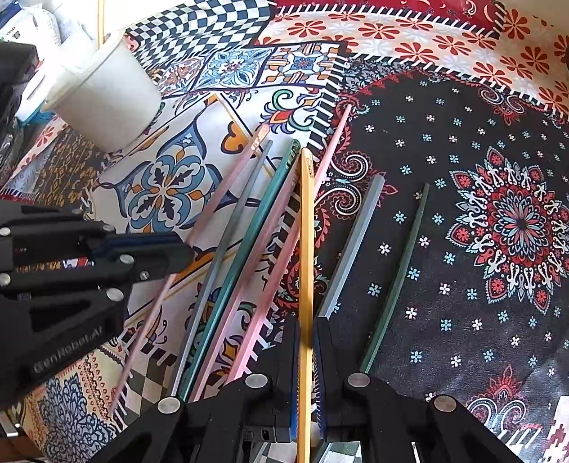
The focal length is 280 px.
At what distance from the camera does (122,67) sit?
0.567ft

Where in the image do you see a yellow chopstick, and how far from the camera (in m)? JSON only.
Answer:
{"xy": [307, 230], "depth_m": 0.131}

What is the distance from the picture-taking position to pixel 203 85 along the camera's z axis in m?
0.226

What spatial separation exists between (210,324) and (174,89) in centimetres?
22.8

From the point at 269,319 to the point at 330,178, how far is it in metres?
0.088

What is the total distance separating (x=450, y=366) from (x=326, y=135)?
0.512 feet

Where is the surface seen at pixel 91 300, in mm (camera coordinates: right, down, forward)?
(-71, 23, 82)

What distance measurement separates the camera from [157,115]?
0.757 feet

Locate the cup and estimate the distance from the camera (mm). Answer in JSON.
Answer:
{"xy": [102, 91], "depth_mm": 168}

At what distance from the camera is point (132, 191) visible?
0.659 ft

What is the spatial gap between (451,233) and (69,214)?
21.5 centimetres

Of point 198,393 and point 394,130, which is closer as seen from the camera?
point 198,393

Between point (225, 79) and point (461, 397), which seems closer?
point (461, 397)

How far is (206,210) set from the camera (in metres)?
0.174

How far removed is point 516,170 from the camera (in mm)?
135

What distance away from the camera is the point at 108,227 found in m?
0.133

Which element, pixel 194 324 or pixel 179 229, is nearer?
pixel 194 324

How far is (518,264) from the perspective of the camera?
117mm

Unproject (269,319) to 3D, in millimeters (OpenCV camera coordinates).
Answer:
(-8, 46, 141)
